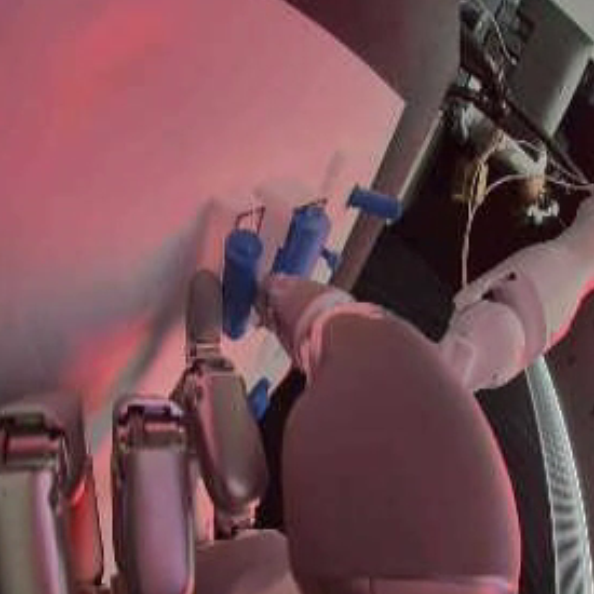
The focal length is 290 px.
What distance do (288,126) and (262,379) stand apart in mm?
259

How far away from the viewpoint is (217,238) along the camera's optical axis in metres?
0.116

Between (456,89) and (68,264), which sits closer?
(68,264)

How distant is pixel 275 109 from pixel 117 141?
2.82 inches

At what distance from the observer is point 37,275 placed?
5.6cm

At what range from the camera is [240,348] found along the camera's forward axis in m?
0.217

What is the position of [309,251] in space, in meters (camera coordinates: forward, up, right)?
(0.147, 0.018, 0.007)

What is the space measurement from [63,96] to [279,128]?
0.094 metres

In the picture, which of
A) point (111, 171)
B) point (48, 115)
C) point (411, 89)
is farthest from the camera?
point (411, 89)

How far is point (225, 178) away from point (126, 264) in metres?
0.048

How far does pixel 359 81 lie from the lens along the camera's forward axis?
0.174 m

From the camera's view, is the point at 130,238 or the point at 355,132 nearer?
the point at 130,238

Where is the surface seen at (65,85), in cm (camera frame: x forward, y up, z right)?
(4.6, 4.0, -4.7)

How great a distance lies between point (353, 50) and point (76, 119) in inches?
5.84

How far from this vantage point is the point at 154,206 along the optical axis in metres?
0.086

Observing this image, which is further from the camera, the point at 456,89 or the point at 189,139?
the point at 456,89

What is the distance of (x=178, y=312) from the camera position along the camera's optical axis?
0.123 meters

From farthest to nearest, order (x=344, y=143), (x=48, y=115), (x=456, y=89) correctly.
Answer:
1. (x=456, y=89)
2. (x=344, y=143)
3. (x=48, y=115)

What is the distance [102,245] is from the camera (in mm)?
73

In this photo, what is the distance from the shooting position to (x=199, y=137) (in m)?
0.090

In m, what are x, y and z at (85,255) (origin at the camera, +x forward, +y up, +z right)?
(0.069, 0.012, -0.059)

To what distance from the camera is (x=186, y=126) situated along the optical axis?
0.083 m
